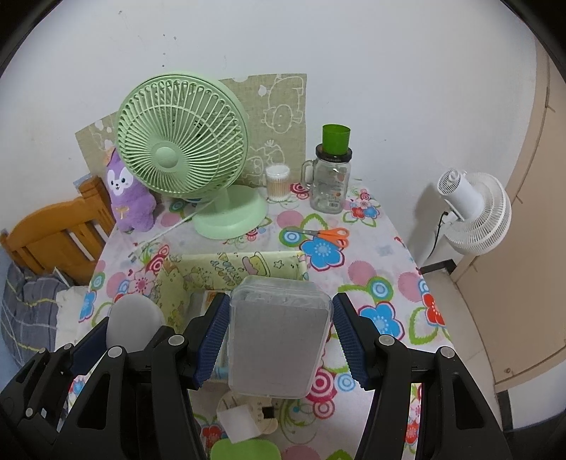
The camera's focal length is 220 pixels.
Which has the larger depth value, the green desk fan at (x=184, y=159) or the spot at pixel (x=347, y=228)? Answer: the spot at pixel (x=347, y=228)
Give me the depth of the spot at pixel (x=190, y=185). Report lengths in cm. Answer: roughly 29.9 centimeters
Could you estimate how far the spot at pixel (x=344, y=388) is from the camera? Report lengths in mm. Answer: roughly 239 millimeters
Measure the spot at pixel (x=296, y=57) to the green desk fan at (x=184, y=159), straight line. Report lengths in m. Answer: roughly 0.329 meters
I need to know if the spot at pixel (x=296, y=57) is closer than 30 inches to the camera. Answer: yes
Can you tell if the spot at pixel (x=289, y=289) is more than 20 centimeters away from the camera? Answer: no
